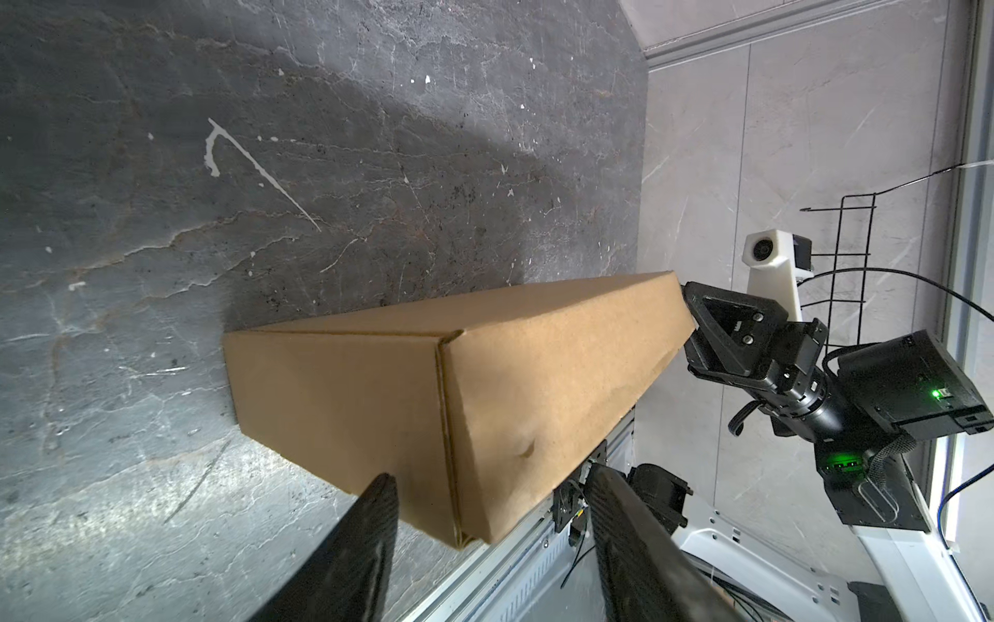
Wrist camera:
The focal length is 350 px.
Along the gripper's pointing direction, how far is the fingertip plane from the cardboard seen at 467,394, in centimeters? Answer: About 0.5 cm along the axis.
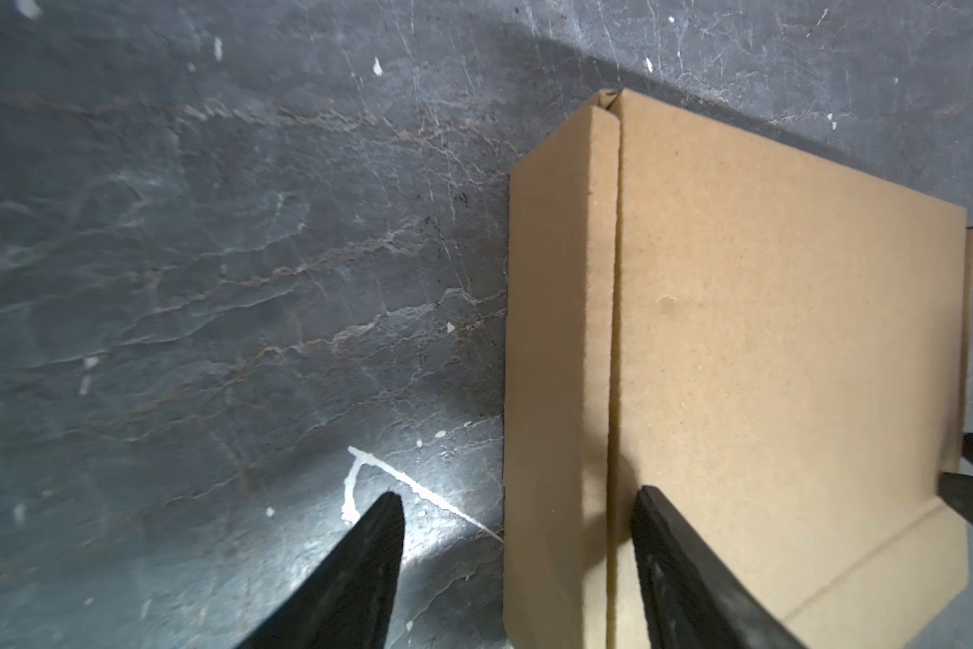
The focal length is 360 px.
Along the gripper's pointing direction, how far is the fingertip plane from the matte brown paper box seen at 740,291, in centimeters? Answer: About 4.2 cm along the axis.
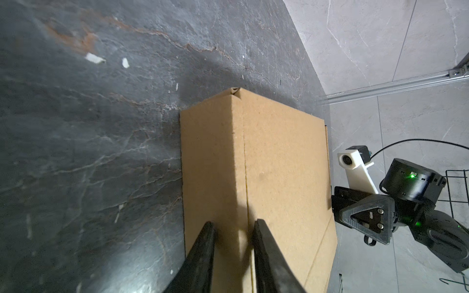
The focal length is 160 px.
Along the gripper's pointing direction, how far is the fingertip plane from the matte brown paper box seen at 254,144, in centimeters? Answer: About 2.7 cm along the axis.
